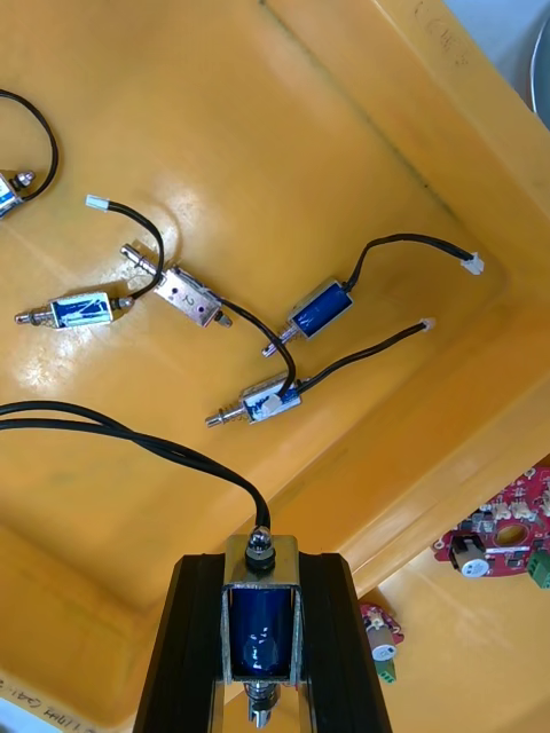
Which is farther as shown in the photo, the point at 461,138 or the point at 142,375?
the point at 142,375

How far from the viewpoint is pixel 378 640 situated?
0.891 feet

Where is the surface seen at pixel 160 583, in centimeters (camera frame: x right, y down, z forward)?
(-6.6, 14.6, 28.6)

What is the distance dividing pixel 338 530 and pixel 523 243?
0.481ft

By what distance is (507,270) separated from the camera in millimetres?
222

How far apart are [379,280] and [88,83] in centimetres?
16.1

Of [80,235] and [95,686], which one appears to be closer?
[80,235]

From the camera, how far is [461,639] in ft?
0.993

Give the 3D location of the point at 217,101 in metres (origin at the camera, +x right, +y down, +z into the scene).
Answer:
(-0.021, -0.113, 0.199)

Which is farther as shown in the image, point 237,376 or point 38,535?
point 38,535

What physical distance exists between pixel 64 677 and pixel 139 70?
30.7cm

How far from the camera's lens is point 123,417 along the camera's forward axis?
0.817ft

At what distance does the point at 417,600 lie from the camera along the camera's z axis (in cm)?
29.0

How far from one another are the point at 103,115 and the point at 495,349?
0.207 meters

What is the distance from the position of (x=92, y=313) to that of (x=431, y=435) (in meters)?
0.167

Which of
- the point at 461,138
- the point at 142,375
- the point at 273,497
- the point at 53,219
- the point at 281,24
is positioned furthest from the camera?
the point at 273,497

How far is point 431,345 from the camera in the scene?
0.236 meters

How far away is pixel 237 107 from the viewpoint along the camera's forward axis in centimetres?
20.0

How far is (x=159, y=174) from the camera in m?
0.209

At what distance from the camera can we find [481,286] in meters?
0.226

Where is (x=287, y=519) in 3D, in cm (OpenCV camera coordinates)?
(1.2, 8.9, 24.3)

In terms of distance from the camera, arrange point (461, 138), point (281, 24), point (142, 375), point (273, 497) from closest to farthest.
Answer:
1. point (461, 138)
2. point (281, 24)
3. point (142, 375)
4. point (273, 497)

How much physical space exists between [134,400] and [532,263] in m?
0.204
